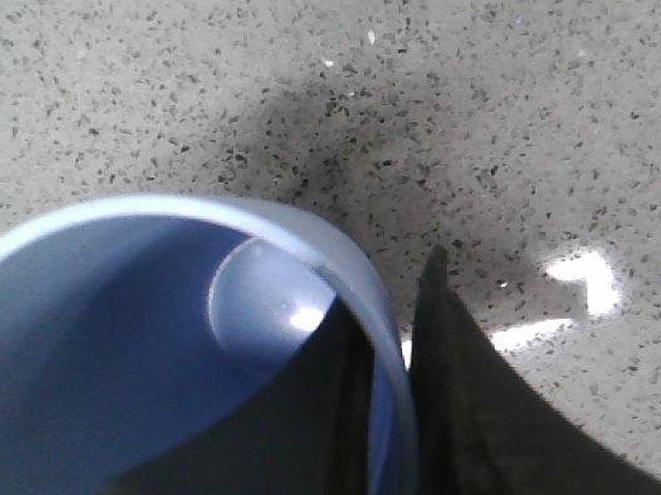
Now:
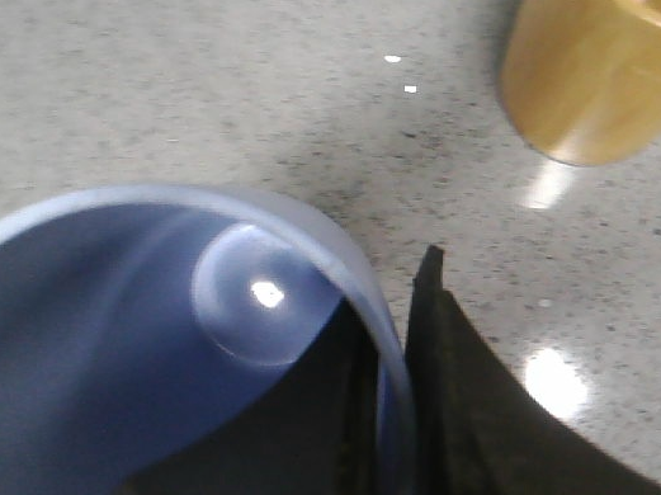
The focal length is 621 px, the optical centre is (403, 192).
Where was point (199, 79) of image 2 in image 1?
out of view
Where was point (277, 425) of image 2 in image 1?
on the gripper
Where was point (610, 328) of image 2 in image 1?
out of view
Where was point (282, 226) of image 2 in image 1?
moved
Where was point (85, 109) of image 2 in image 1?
out of view
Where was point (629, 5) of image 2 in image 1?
out of view
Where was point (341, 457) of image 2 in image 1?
on the gripper
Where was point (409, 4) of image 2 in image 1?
out of view
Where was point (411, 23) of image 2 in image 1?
out of view
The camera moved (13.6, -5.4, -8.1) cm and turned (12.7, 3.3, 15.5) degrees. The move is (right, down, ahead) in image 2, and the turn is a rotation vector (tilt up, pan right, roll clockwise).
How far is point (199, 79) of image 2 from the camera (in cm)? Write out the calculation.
Match in image 1: out of view, so can't triangulate
Depth by eye ≈ 30.0 cm
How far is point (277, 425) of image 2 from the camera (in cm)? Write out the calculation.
Match in image 1: it moves with the camera, so can't triangulate
Depth by eye ≈ 7.2 cm
